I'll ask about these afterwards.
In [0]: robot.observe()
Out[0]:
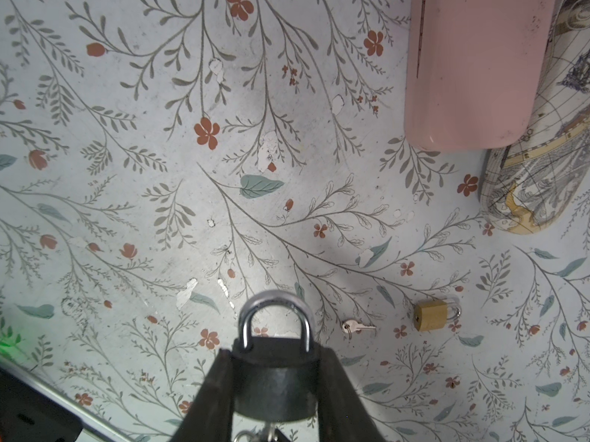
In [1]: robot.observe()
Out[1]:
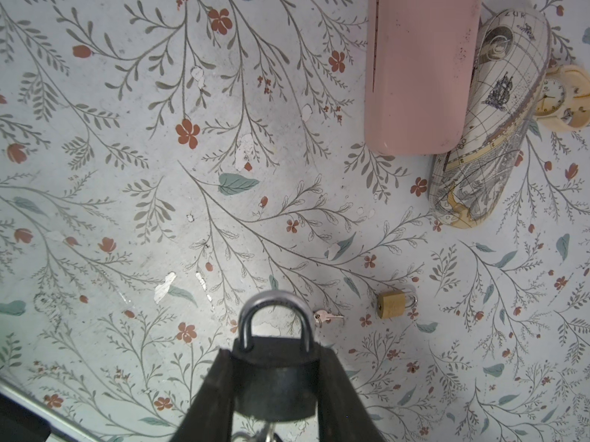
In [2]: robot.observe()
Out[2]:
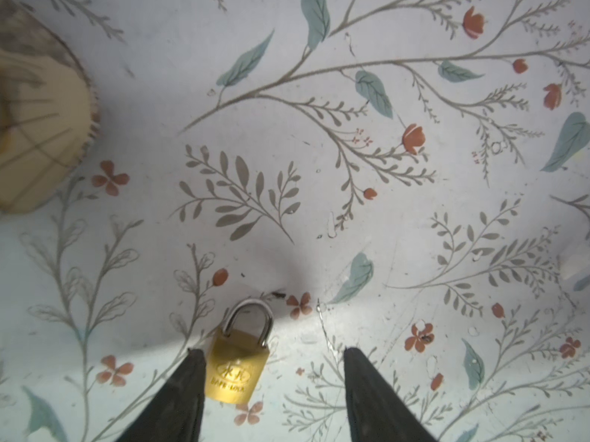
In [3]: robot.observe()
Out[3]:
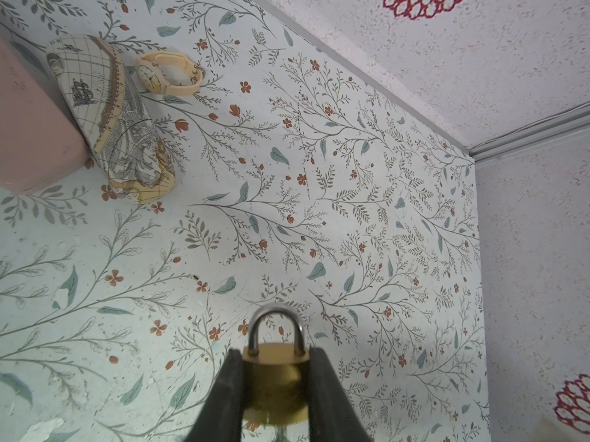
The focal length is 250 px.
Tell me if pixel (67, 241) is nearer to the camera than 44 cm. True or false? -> True
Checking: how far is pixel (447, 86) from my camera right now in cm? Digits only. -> 54.7
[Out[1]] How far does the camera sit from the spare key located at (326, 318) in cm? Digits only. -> 25.6
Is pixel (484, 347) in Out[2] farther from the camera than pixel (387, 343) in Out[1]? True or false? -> False
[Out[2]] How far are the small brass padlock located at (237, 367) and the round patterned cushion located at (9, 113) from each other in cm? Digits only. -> 10.5
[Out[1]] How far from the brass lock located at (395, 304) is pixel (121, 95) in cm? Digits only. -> 28.9
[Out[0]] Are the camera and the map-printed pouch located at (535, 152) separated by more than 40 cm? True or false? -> False
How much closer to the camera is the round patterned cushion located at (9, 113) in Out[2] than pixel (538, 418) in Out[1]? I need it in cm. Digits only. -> 32.8
